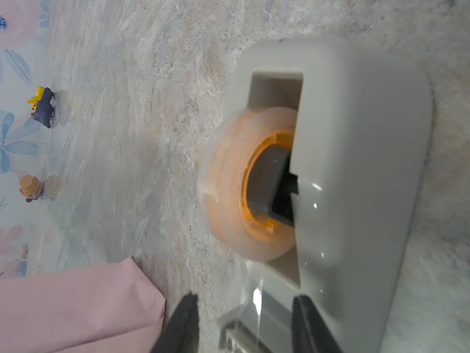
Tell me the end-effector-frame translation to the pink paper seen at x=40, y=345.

Left 12.9 cm, then down 10.6 cm, then forward 5.5 cm.

